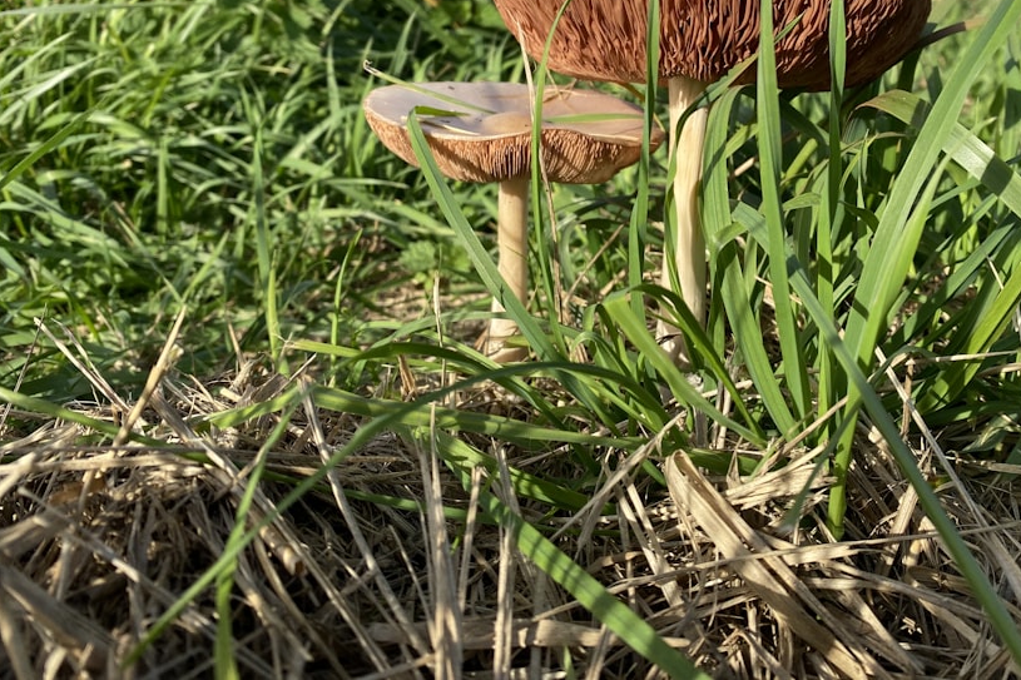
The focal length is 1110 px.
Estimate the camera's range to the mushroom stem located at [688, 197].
12.3 inches

